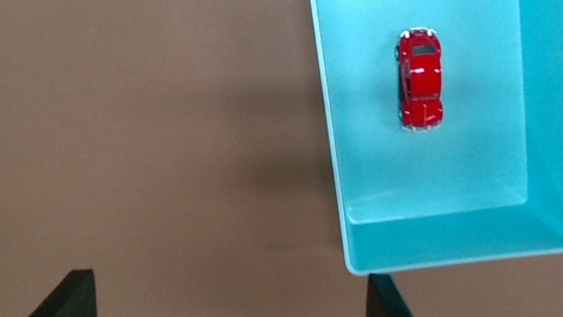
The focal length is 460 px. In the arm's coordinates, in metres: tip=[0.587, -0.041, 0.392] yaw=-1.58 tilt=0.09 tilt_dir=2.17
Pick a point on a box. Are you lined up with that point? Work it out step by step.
Box: pixel (556, 68)
Going straight down, the gripper lands at: (277, 111)
Gap right in the picture ≈ 0.285 m
Gap up in the picture ≈ 0.052 m
Picture right, in the arm's axes = (cos(yaw), sin(yaw)) = (cos(-1.58), sin(-1.58)) = (-0.009, -1.000)
Picture up, in the arm's axes = (-sin(yaw), cos(yaw)) = (1.000, -0.009)
Move = gap right × picture right + gap up × picture up = 0.285 × (-0.009, -1.000) + 0.052 × (1.000, -0.009) = (0.049, -0.285) m
Target = tip + move = (0.587, -0.041) + (0.049, -0.285) = (0.636, -0.326) m
Length of the move = √(0.049² + (-0.285)²) = 0.289 m
Lined up (within 0.02 m)? 0.289 ≥ 0.02, so no
